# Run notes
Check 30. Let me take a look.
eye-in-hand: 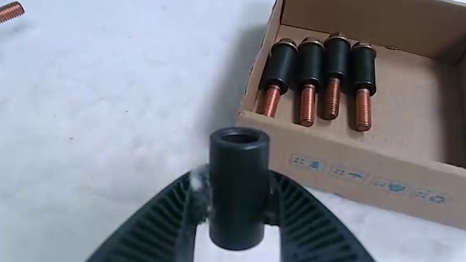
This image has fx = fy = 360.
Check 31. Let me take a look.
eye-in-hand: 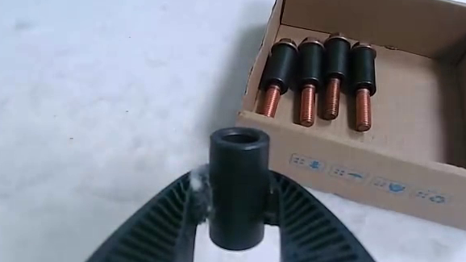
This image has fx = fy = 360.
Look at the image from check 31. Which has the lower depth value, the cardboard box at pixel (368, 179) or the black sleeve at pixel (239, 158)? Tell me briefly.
Going with the black sleeve.
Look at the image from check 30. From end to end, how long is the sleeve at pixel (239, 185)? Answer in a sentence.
My estimate is 4.2 cm.
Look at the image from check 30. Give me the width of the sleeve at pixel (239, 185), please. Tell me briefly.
Just about 2.1 cm.
